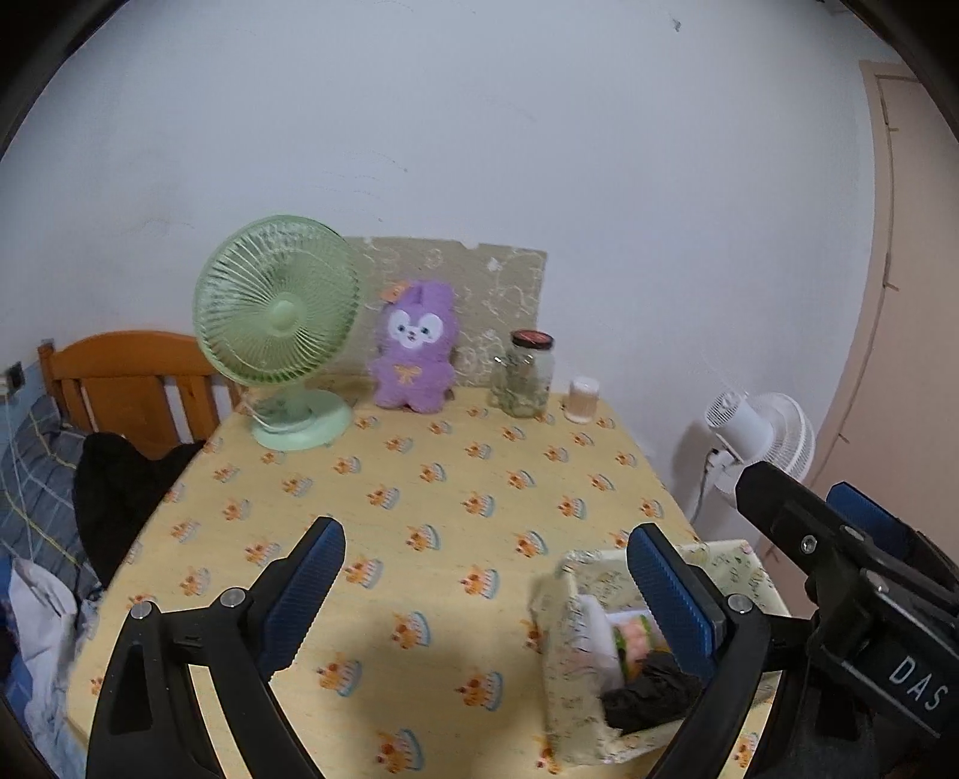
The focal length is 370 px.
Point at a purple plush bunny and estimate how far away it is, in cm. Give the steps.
Pixel: (418, 331)
Opposite edges: (379, 343), (451, 348)
Apparent size = √((451 − 379)² + (348 − 343)²) = 72 px
Physical size ≈ 12.4 cm
Distance = focal length × physical size / apparent size = 370 × 12.4 / 72 = 63.7 cm
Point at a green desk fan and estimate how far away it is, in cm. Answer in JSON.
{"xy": [277, 293], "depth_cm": 34.6}
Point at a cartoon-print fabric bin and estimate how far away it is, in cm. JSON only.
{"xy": [577, 728], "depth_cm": 15.3}
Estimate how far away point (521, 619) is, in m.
0.31
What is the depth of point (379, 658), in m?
0.25
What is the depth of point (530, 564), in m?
0.37
